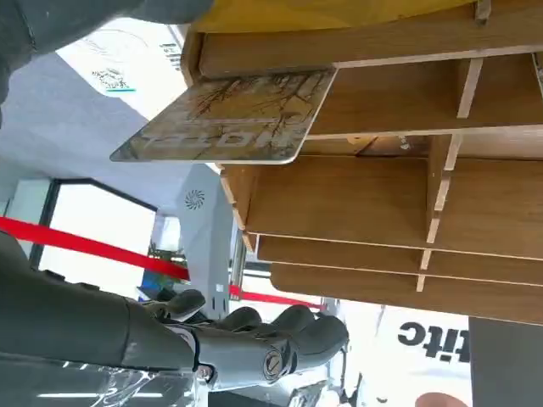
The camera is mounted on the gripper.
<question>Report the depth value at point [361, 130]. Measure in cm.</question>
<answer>14.7cm</answer>
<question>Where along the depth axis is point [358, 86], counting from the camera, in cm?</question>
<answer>15.4cm</answer>
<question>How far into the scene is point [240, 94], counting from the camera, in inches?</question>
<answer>5.1in</answer>
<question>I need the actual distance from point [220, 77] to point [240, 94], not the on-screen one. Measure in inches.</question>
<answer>0.8in</answer>
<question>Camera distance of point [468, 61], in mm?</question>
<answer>125mm</answer>
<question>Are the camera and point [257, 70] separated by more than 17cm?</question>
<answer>no</answer>
